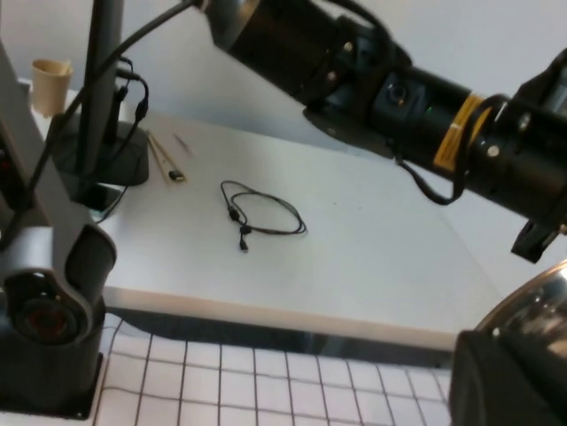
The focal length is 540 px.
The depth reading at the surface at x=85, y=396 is 0.512 metres.
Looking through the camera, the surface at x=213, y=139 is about 1.087 metres away.
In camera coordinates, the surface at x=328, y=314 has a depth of 0.703 metres.
